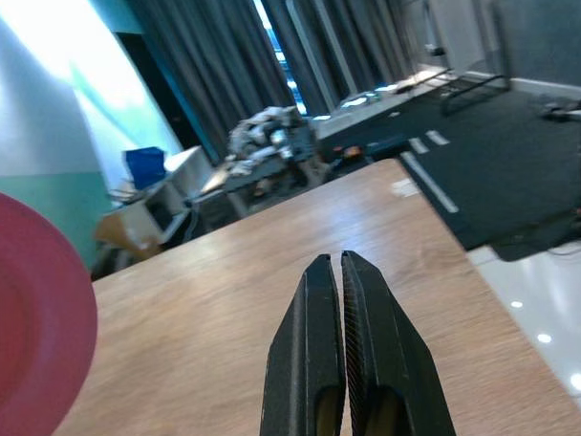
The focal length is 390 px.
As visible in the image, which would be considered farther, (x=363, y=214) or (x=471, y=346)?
(x=363, y=214)

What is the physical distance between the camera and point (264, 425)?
6.5cm

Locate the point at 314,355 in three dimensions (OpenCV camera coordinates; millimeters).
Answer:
(4, 25, 70)

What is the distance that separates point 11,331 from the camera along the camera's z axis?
235 mm

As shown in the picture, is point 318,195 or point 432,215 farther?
point 318,195

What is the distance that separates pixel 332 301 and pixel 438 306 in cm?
22.7

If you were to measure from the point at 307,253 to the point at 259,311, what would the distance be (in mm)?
97

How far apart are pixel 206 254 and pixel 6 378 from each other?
0.37 meters

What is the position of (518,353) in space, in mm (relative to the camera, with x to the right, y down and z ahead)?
(130, 77, 220)

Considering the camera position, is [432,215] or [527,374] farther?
[432,215]

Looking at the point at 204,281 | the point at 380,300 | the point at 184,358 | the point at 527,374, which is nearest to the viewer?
the point at 380,300

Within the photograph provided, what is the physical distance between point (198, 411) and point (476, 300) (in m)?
0.22

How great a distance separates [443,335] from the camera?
0.26m

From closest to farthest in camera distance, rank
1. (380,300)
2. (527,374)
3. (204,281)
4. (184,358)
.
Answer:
(380,300), (527,374), (184,358), (204,281)

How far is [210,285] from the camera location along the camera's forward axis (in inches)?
19.65

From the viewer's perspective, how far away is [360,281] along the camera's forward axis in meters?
0.09

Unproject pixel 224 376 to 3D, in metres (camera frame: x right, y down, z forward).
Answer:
(-0.055, 0.132, 0.324)

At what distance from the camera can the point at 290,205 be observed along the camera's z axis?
0.63m

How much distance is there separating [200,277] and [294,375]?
1.600ft

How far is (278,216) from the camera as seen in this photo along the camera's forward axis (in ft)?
2.00

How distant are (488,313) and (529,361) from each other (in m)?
0.05

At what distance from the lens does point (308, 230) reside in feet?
1.68

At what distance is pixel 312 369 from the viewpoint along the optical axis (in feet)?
0.22
